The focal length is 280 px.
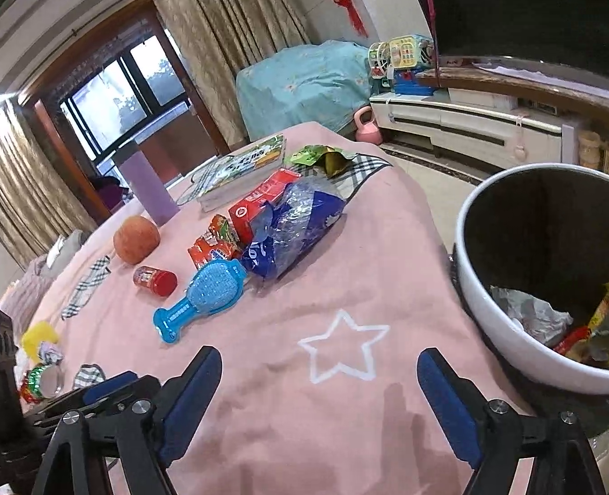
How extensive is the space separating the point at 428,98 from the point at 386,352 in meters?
1.35

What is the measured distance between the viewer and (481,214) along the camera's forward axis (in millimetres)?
185

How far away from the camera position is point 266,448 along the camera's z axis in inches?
5.08

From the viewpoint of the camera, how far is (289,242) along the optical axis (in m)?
0.23

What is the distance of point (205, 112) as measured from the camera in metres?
2.21

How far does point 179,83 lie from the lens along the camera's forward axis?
3040 mm

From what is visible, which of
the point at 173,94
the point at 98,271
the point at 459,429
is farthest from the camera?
the point at 173,94

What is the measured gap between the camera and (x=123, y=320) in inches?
12.44

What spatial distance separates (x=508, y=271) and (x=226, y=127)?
2.45 meters

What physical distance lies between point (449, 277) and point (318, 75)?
1.74 meters

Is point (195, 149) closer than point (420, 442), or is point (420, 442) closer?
point (420, 442)

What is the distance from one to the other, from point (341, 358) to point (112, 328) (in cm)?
33.6

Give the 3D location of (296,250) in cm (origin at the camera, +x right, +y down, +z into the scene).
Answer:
(-0.6, 0.2, 23.7)

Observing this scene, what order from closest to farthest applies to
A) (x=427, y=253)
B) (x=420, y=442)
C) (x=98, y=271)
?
(x=420, y=442) → (x=427, y=253) → (x=98, y=271)

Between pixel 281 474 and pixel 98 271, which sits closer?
pixel 281 474

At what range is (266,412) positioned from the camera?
0.489ft

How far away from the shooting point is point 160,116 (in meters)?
3.15

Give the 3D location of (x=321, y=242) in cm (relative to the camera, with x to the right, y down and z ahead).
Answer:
(1.6, -0.5, 25.8)

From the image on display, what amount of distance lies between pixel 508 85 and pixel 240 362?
1111mm

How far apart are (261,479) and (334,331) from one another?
107 millimetres

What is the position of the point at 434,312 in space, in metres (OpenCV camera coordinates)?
(0.076, 0.037, 0.148)

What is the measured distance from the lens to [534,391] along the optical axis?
0.292 ft
